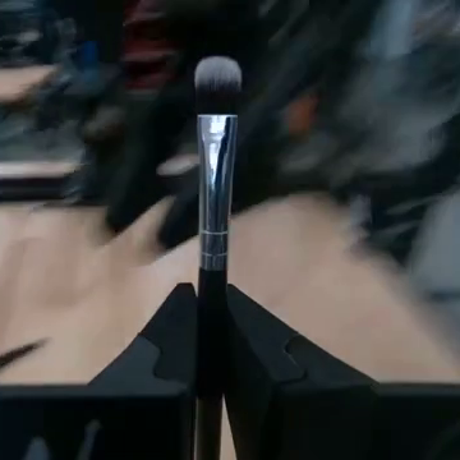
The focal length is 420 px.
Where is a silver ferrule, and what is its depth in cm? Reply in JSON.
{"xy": [215, 125], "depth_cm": 8.9}
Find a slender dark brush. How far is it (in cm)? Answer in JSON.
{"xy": [219, 77], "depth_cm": 8.8}
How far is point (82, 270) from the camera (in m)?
0.514
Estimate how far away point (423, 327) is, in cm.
42.5
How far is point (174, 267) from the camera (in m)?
0.520
